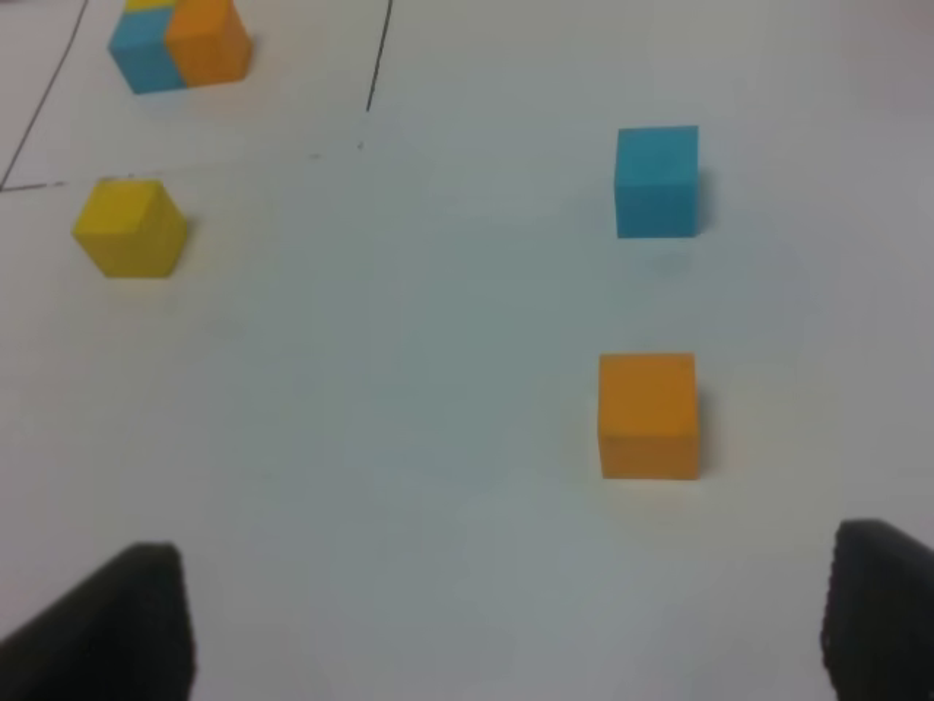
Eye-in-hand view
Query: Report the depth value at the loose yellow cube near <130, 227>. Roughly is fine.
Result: 49 centimeters
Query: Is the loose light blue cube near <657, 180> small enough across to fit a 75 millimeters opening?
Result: yes
